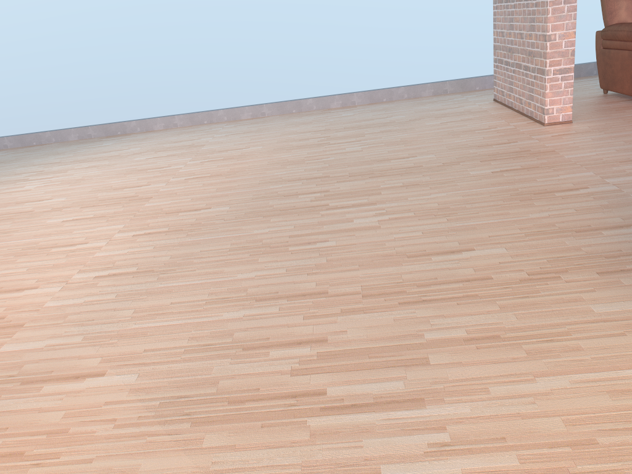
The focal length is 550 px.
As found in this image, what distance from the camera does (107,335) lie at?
1.97m

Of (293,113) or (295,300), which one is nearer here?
(295,300)

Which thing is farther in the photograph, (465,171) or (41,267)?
(465,171)

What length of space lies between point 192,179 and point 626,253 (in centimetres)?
286

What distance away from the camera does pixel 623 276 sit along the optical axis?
1895mm

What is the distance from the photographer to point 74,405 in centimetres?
160

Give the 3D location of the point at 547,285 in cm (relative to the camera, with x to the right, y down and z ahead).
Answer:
(80, 17, 191)

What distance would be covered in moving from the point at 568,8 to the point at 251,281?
3144 mm

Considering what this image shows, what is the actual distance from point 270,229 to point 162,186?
1.46 meters

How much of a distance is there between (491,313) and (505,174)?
5.20 feet

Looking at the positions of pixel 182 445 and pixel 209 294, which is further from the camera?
pixel 209 294

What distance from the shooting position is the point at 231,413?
148cm

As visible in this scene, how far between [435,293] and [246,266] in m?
0.85

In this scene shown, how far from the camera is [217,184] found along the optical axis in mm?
3770

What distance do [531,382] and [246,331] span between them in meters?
0.92

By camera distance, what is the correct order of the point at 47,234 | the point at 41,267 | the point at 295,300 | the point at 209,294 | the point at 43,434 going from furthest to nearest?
the point at 47,234, the point at 41,267, the point at 209,294, the point at 295,300, the point at 43,434

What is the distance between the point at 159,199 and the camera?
11.8 feet

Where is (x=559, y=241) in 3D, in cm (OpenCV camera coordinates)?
(99, 2, 222)

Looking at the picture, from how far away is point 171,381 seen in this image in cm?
165

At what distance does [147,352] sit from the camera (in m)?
1.83

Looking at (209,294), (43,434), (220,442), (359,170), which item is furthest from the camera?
(359,170)

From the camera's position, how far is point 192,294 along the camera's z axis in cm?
220

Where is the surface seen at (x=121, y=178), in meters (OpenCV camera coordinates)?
(-1.53, -0.46, 4.30)
